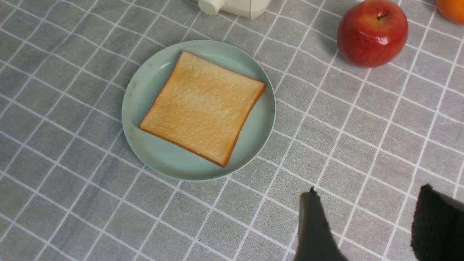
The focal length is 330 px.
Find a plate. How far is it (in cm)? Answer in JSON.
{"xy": [165, 157], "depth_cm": 39.5}
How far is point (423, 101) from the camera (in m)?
0.422
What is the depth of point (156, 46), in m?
0.447
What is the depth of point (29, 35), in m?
0.458
